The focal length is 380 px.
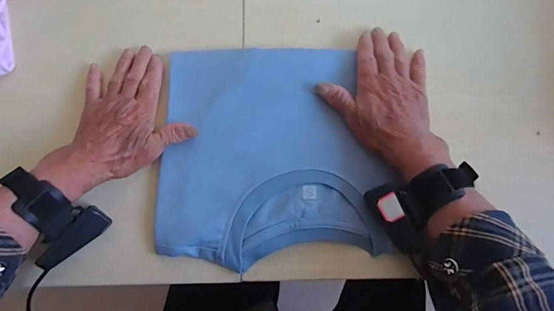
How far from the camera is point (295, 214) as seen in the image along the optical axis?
1.266ft

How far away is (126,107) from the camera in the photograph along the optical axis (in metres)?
0.40

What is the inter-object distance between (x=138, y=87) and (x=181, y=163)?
0.335 feet

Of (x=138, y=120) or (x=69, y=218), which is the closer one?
(x=69, y=218)

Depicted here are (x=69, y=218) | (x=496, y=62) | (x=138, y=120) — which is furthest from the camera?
(x=496, y=62)

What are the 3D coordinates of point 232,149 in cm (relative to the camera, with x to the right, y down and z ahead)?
(-4.9, -0.7, 41.0)

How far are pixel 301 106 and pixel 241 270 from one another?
0.19 m

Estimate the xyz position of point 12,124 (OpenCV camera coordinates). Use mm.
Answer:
(-350, -41, 498)

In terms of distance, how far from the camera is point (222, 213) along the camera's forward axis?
1.271 ft

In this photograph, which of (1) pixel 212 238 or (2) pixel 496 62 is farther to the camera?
(2) pixel 496 62

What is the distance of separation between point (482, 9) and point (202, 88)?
36.6cm

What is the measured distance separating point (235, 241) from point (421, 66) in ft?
0.96

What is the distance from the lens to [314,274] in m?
0.39

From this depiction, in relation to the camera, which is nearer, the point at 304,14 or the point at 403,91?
the point at 403,91

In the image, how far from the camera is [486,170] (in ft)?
1.40

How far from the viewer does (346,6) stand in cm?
48.3

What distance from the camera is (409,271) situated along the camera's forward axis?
15.07 inches

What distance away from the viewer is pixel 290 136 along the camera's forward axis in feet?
1.36

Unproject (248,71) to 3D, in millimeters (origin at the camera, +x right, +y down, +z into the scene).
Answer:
(-33, -97, 435)

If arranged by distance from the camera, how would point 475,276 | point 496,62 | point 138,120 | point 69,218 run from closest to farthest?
point 475,276 < point 69,218 < point 138,120 < point 496,62

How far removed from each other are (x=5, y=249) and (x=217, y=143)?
21.0 cm

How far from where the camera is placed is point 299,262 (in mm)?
390

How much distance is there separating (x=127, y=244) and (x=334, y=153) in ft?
0.77
